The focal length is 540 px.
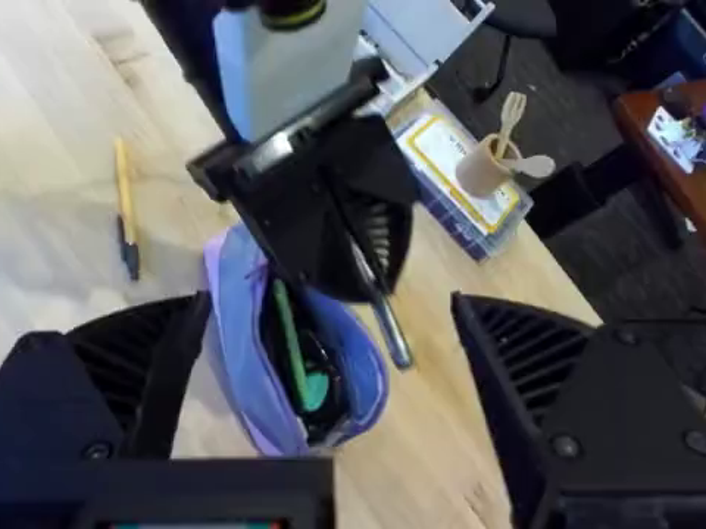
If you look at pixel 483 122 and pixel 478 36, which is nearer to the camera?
pixel 483 122

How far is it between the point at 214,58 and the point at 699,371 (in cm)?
279.7

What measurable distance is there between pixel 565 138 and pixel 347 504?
103.94 inches

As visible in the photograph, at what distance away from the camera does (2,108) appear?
469 mm

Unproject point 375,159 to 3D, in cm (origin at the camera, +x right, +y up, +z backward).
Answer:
(1.1, 5.4, -27.4)

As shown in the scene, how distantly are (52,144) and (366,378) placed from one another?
0.353 m

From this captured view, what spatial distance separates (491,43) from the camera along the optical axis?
2.719 meters

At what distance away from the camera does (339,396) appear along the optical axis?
0.480 meters

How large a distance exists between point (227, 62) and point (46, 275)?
337 millimetres

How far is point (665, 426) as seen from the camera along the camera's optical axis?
114 mm

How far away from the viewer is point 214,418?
0.453 meters

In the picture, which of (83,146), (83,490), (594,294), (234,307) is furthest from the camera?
(594,294)

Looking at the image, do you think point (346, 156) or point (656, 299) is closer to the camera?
point (346, 156)

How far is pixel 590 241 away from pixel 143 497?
267.5cm

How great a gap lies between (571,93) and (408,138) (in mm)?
2668

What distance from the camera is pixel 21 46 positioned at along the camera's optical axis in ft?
1.648

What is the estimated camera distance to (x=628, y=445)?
4.35 inches

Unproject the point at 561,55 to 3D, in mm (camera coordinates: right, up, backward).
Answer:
(1133, 1148, -2981)

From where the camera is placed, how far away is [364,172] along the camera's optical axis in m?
0.272

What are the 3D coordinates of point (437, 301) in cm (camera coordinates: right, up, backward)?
(9.7, -4.3, -63.1)

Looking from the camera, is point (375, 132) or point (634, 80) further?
point (634, 80)

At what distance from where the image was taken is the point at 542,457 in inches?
4.30

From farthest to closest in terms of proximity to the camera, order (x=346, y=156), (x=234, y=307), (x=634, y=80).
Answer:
(x=634, y=80) > (x=234, y=307) > (x=346, y=156)
